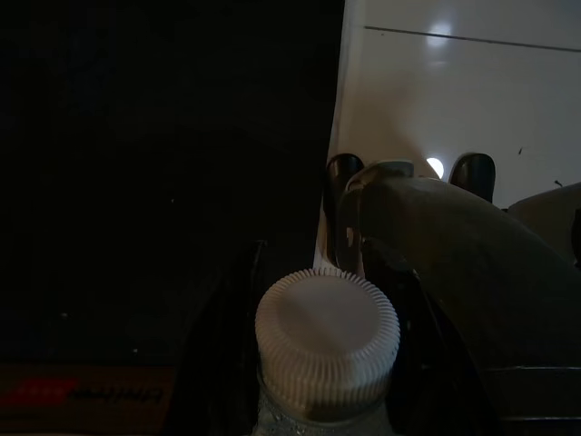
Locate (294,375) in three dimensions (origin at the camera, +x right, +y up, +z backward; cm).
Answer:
(0.0, -2.9, -6.5)

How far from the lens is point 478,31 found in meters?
0.563

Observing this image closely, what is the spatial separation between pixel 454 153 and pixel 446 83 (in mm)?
116

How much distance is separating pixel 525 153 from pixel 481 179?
0.345 feet

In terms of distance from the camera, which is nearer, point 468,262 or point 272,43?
point 468,262

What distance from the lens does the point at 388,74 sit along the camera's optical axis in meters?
0.576

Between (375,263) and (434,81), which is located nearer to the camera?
(375,263)

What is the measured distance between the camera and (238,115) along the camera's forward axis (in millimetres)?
584

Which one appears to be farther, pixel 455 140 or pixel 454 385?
pixel 455 140

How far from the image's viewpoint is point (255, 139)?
1.947 ft

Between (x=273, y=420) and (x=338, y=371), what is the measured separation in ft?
0.067

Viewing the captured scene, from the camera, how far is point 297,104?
58.6 centimetres

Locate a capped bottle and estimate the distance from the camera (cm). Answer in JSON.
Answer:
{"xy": [326, 341], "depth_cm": 6.7}

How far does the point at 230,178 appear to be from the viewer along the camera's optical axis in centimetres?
61.0

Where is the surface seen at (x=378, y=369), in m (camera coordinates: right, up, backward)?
(0.015, -0.028, -0.066)

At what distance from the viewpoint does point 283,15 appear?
0.552 meters

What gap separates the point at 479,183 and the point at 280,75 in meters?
0.359

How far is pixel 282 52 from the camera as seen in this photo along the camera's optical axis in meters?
0.569
